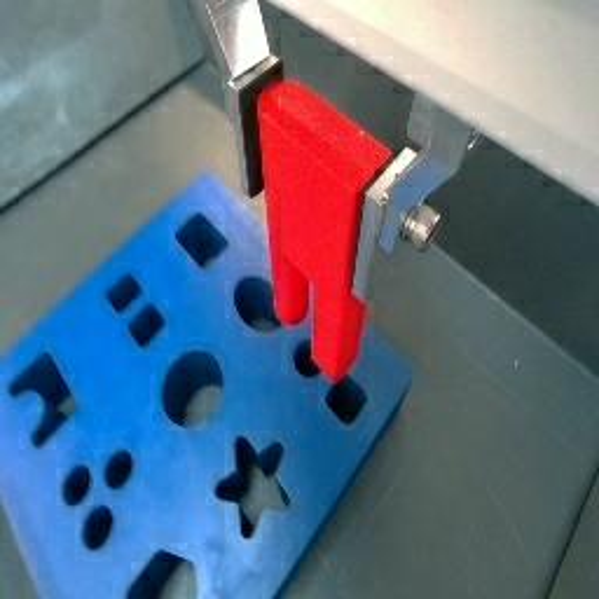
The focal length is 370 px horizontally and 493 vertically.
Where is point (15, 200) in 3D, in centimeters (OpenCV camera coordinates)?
(-31.4, -8.4, 40.8)

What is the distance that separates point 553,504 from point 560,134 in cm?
27.5

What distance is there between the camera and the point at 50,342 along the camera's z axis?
273 millimetres

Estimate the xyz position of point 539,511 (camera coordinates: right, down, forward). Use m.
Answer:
(0.175, 0.113, 0.257)

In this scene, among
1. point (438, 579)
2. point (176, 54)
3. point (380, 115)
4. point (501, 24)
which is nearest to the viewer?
point (501, 24)

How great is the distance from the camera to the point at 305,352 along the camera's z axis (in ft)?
0.903

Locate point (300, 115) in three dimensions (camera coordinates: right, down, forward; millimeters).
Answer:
(3, -46, 122)

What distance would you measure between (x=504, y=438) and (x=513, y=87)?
271 mm

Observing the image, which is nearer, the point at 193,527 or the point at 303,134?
the point at 303,134

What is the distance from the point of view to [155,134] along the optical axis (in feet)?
1.466

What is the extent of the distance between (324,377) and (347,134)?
15.7 cm

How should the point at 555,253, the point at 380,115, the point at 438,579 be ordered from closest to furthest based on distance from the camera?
the point at 438,579, the point at 555,253, the point at 380,115

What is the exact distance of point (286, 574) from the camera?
0.205 meters

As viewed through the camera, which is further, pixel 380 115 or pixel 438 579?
pixel 380 115

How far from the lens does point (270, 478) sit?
273mm

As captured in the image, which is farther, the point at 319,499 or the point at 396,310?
the point at 396,310

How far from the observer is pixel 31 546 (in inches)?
8.51

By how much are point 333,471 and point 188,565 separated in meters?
0.117

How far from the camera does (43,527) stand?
220 millimetres

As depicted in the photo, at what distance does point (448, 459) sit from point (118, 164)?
1.360ft

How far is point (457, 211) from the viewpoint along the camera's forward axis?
0.322 m

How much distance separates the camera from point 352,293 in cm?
14.1

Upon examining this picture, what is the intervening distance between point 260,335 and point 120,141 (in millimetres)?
306
